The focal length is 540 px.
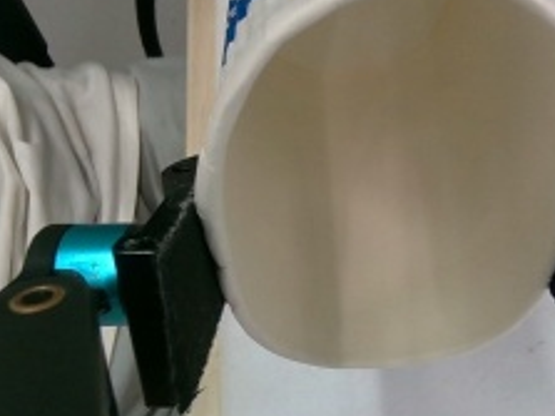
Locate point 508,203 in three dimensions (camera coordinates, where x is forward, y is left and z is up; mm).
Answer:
(103, -46, 1)

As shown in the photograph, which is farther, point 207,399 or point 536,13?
point 207,399

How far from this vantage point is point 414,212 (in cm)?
12.4

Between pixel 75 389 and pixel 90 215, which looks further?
pixel 90 215

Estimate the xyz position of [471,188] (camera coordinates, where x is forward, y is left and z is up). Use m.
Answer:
(0.113, -0.042, 0.004)

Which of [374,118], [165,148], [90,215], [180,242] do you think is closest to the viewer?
[180,242]

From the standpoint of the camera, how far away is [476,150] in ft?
0.360

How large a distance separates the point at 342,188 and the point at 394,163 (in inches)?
0.56

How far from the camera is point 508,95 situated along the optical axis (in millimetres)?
95

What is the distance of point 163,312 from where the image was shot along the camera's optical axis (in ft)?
0.257

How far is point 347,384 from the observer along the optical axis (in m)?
0.202

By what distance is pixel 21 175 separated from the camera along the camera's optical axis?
290 mm

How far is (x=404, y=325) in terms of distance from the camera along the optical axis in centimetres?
11.4

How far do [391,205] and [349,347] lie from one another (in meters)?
0.036

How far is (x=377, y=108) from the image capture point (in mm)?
137

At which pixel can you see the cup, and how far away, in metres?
(406,145), 0.129 metres

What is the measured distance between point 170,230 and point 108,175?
10.21 inches

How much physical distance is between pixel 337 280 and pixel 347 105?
0.049 m
